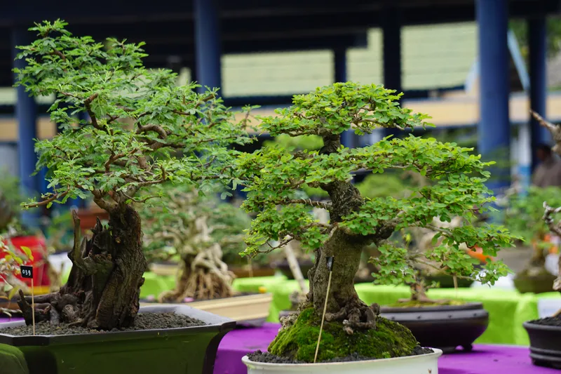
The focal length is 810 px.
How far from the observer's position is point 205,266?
4.80 meters

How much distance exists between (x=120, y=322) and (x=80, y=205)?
16.8 metres

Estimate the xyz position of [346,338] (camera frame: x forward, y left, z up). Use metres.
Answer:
(2.55, -0.21, -0.47)

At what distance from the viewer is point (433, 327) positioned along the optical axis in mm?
3346

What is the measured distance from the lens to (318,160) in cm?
245

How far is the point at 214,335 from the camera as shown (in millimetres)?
2820

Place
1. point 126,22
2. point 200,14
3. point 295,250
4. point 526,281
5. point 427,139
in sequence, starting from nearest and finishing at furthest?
point 427,139 → point 526,281 → point 295,250 → point 200,14 → point 126,22

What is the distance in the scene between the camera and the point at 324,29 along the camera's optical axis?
16.2 metres

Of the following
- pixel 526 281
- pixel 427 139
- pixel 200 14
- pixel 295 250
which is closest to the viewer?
pixel 427 139

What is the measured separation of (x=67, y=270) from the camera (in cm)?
793

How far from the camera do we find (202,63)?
40.4ft

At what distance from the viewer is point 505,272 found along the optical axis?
2.59 meters

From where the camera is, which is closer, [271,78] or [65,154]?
[65,154]

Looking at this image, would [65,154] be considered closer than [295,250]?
Yes

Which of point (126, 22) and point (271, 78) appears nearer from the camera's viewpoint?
point (126, 22)

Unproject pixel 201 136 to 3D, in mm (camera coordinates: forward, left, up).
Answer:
(3016, 292, 187)

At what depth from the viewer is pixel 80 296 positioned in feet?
10.1

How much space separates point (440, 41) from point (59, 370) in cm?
2059

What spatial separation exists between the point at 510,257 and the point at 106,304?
6.12 meters

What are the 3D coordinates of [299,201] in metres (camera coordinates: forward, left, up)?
(2.63, -0.06, -0.05)

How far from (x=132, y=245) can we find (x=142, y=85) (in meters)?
0.64

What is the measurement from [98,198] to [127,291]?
0.39 meters

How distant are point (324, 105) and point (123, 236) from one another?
879mm
